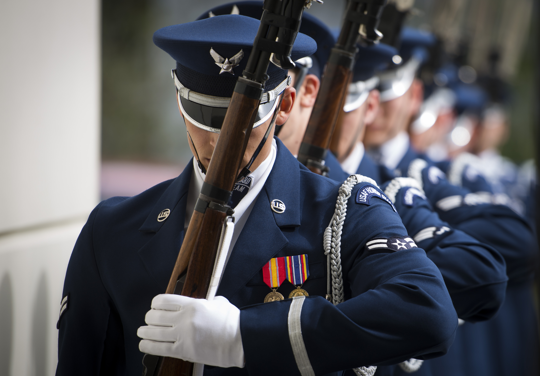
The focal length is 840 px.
how wide the white glove at pixel <194, 330> is, in feet?
Answer:
0.3 feet
Q: distance between the white glove at pixel <194, 330> and the cap blue crown at pixel <224, 45>, in feet?
Answer:
1.5 feet
Give me the longest visible dimension of the cap blue crown at pixel <224, 45>. Use feet.
Answer:
0.9 feet
What's the depth of the white glove at pixel <194, 330> in this frame, in feet?
Answer:
4.3 feet
Quick check: the medal with blue striped ribbon at pixel <297, 273> wider than 0.07 feet?
Answer:
yes
